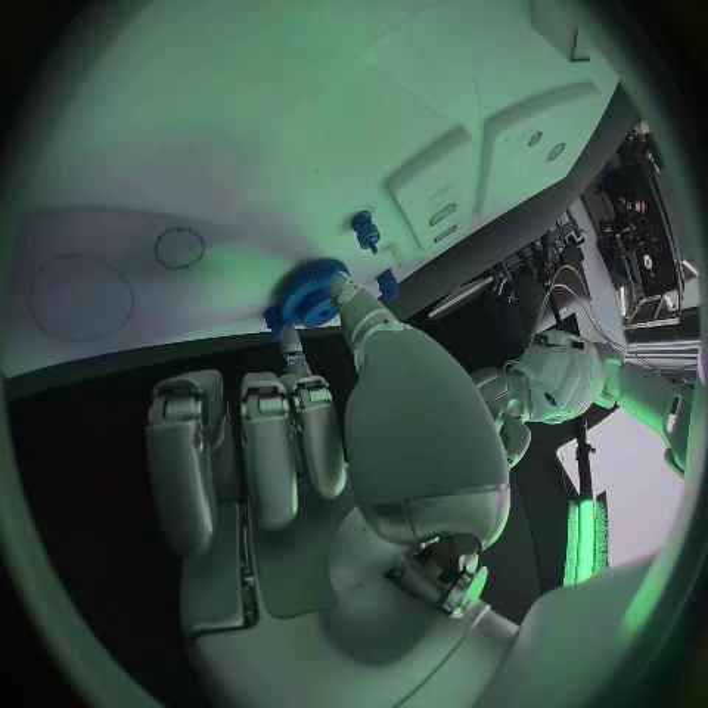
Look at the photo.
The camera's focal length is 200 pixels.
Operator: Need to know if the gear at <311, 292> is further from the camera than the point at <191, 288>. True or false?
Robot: True.
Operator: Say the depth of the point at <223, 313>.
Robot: About 12.9 cm.
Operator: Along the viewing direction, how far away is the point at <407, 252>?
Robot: 18.6 cm from the camera.
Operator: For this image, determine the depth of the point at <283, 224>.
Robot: It's about 9.0 cm away.
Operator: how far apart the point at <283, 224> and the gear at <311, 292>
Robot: I'd say 5.3 cm.
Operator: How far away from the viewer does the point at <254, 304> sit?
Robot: Its depth is about 14.3 cm.
